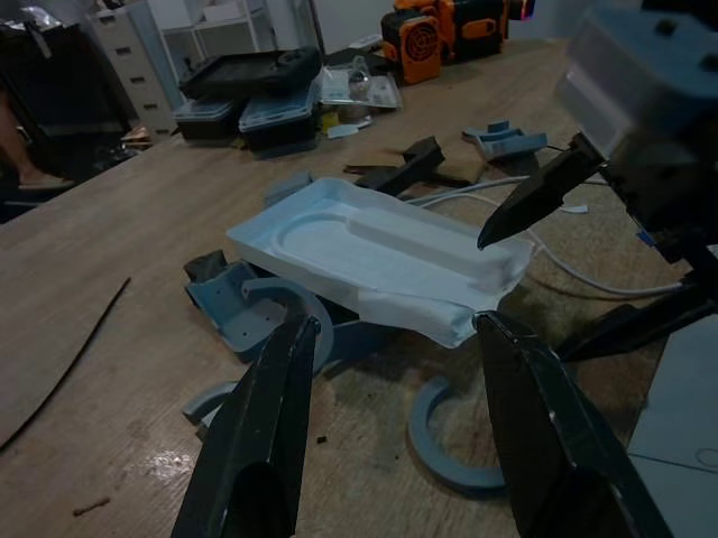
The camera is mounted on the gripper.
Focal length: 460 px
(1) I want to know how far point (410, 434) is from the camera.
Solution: roughly 0.223 meters
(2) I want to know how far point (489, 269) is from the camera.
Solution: roughly 0.279 meters
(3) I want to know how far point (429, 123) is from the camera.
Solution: roughly 0.553 meters
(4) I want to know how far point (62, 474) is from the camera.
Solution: roughly 0.254 meters
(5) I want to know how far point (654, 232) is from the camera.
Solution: roughly 0.195 meters
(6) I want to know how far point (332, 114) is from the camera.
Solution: roughly 0.591 meters
